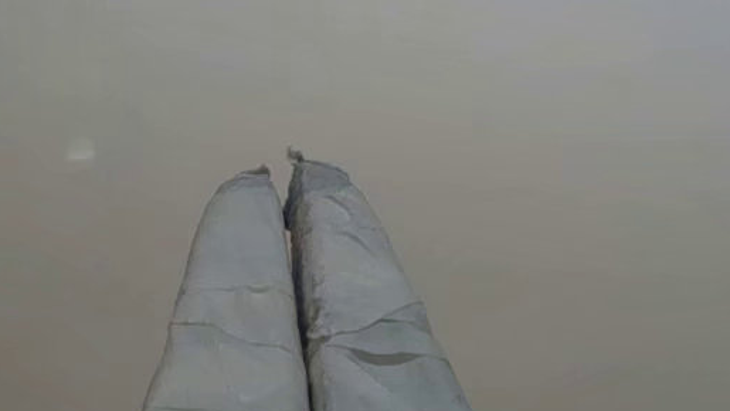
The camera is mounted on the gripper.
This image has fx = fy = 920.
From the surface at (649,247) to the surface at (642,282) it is 1.7 cm.
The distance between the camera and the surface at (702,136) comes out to 37.6 cm.
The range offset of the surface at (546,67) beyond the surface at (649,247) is 6.2 cm.
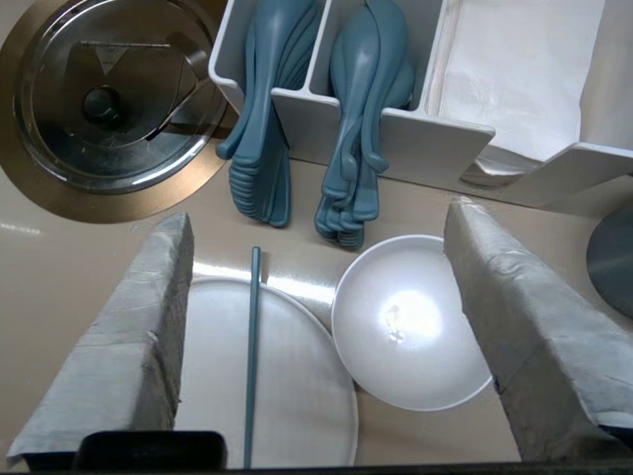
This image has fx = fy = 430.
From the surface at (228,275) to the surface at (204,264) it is 2.6 cm.
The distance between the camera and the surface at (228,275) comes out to 39.7 cm.
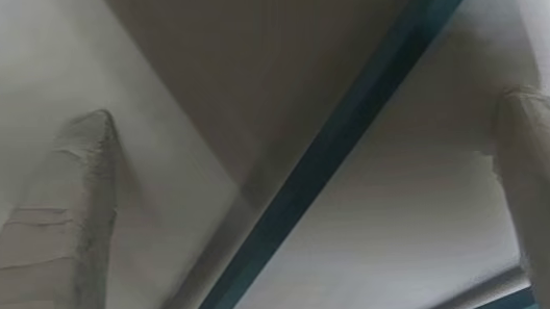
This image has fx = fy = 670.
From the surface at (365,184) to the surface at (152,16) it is 5.7 cm.
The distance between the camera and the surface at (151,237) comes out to 15.7 cm.
